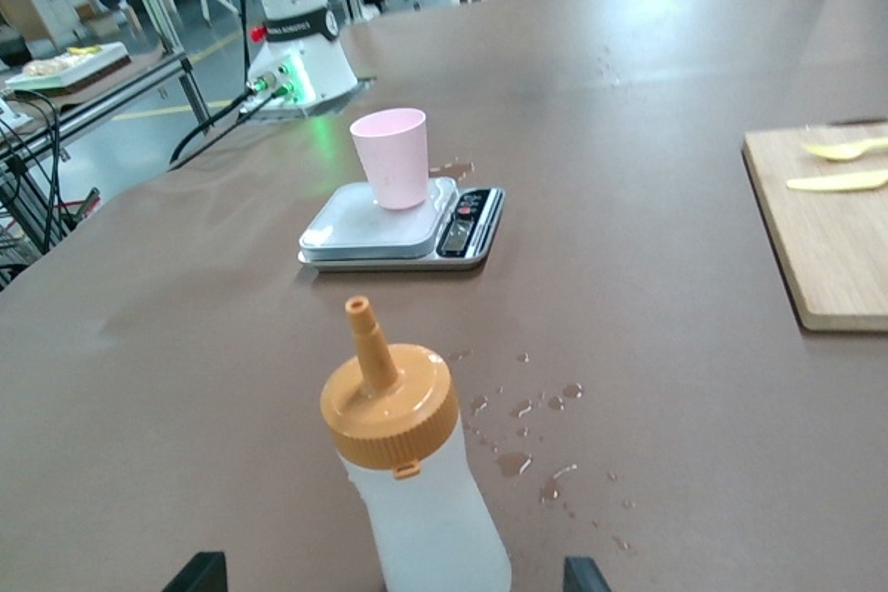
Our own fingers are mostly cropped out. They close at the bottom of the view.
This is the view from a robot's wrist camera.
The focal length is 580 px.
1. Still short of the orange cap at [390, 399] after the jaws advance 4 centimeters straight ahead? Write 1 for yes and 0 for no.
1
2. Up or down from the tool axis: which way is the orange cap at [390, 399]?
up
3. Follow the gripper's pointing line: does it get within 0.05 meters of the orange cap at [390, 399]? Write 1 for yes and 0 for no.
1
